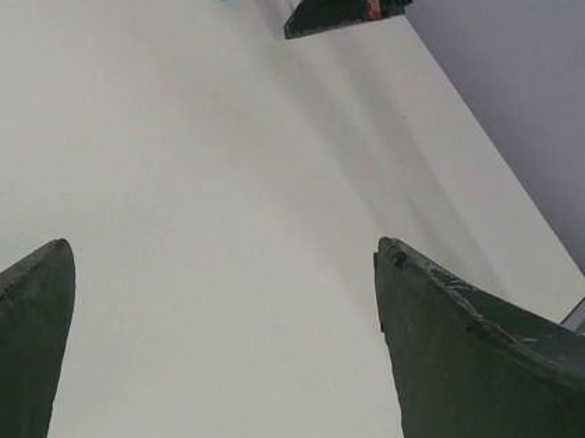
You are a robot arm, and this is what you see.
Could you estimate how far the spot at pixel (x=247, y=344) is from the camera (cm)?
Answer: 34.0 cm
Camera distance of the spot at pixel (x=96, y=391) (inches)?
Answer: 10.5 in
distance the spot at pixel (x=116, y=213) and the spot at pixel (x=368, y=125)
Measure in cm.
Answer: 30.3 cm
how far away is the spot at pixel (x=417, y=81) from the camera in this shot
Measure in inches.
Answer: 27.1 in
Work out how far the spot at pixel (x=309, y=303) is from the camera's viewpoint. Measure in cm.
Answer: 39.0 cm
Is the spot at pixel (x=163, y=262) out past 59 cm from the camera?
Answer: no
